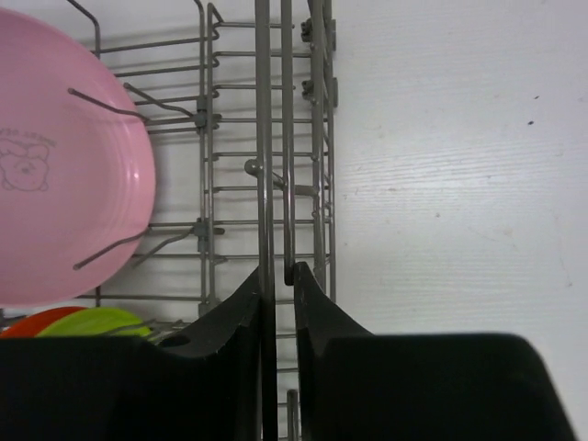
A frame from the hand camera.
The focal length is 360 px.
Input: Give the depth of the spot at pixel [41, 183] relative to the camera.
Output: 26.1 centimeters
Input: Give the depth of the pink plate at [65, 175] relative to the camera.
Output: 27.7 centimeters
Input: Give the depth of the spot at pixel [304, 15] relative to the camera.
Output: 33.5 centimeters
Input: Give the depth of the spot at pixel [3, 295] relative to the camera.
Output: 21.8 centimeters
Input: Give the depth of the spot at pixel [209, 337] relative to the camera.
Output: 7.5 centimeters
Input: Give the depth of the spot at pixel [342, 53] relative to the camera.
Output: 33.3 centimeters
